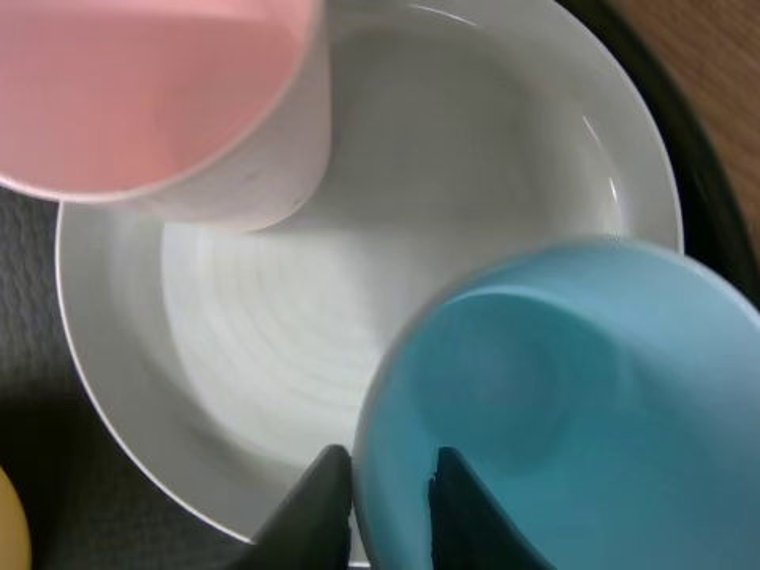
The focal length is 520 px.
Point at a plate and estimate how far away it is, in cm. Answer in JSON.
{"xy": [499, 155], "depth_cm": 17.3}
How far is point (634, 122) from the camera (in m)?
0.15
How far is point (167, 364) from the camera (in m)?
0.17
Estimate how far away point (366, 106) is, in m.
0.17
